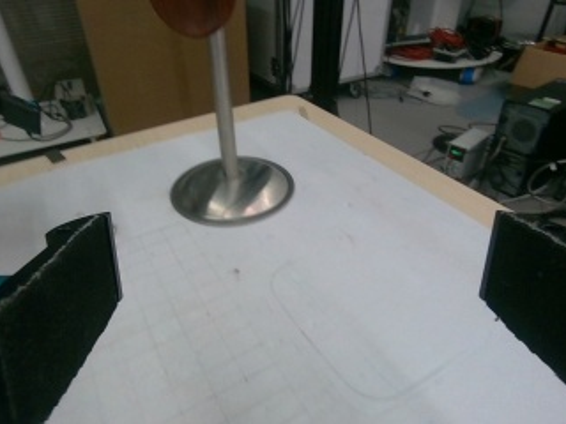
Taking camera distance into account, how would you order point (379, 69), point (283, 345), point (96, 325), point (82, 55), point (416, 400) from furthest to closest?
1. point (379, 69)
2. point (82, 55)
3. point (283, 345)
4. point (416, 400)
5. point (96, 325)

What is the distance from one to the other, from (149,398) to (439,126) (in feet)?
7.092

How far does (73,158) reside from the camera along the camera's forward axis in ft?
1.854

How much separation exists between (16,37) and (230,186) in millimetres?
2230

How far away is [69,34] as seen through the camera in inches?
81.97

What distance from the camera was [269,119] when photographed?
631 mm

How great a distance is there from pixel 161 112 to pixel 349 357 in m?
1.799

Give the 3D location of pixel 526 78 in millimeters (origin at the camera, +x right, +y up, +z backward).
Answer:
(1380, 762, -2268)

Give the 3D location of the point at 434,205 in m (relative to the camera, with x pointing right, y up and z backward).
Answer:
(0.164, 0.007, -0.432)

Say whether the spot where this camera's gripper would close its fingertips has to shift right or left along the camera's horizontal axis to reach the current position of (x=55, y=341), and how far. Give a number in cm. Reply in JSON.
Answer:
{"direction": "left", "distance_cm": 4.1}

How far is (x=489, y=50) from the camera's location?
2.736 metres

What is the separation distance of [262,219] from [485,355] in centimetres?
23.1

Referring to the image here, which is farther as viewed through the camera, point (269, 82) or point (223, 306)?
point (269, 82)

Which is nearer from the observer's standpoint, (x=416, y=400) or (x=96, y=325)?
(x=96, y=325)

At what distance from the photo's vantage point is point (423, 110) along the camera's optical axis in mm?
2295

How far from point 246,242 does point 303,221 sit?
67mm

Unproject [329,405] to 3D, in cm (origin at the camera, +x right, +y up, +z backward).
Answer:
(3.0, -12.6, -25.3)

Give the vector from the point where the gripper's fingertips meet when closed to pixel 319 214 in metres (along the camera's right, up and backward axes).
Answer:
(0.037, 0.004, -0.307)

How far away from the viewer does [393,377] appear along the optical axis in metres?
0.269

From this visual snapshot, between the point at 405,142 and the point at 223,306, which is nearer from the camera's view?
the point at 223,306

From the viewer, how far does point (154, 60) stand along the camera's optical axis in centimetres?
171.7

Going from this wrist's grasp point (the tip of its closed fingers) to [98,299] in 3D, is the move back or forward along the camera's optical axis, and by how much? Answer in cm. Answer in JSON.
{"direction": "back", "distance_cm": 3.5}

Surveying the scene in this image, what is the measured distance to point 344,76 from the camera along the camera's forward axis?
2.339 metres

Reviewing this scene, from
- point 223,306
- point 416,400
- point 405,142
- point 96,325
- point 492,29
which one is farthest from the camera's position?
point 492,29

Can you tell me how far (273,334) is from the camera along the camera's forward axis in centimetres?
29.7

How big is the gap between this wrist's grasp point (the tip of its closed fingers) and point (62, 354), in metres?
0.065

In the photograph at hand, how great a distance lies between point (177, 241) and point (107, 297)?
31.1 centimetres
